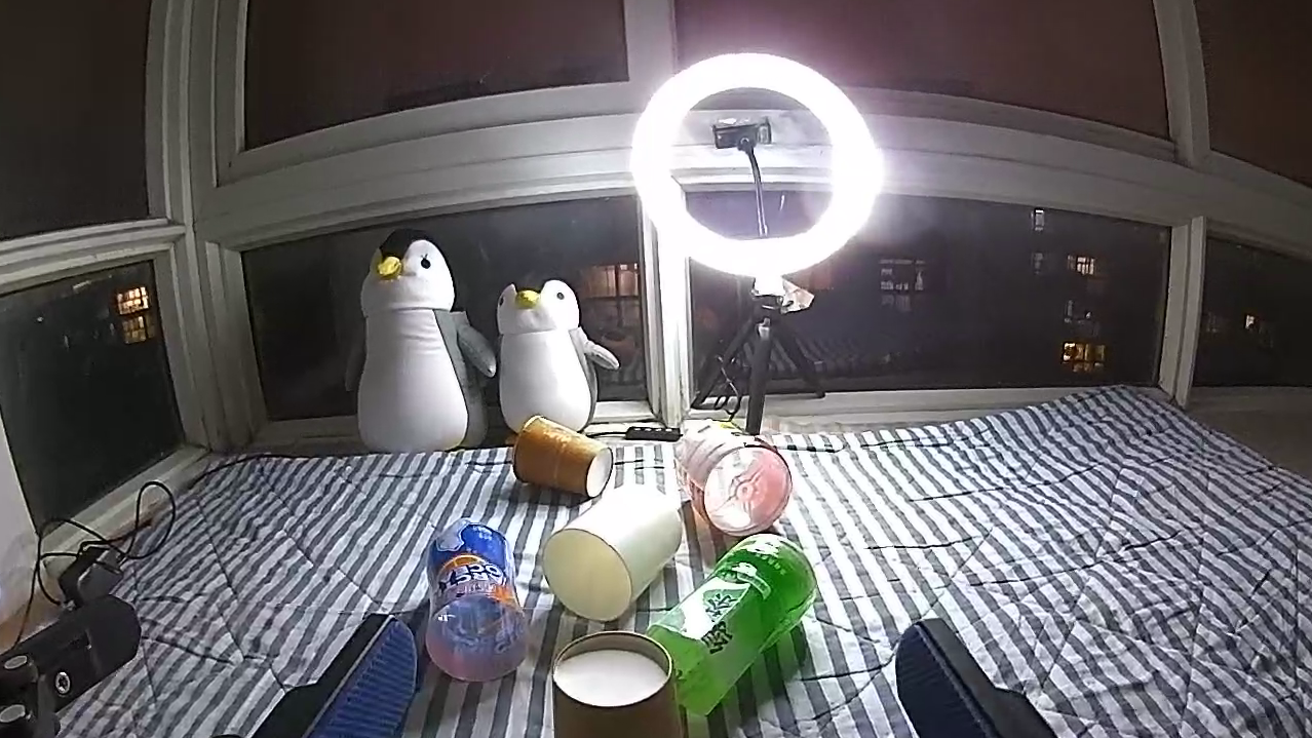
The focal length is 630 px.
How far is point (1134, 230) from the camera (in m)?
0.799
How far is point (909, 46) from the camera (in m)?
0.711
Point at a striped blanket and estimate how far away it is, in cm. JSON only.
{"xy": [1009, 534], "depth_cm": 50.5}
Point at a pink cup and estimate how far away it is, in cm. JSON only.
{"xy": [737, 488], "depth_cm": 53.6}
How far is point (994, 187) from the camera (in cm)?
74.9
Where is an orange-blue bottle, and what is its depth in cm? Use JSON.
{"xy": [472, 600], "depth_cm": 37.2}
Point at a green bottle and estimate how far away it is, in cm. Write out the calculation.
Location: (737, 618)
Endpoints: (700, 587), (764, 654)
Apparent span = √((764 - 700)² + (654 - 587)²) = 93 px
Physical span ≈ 5.6 cm
Distance from the camera = focal length × physical span / apparent span = 630 × 5.6 / 93 = 37.9 cm
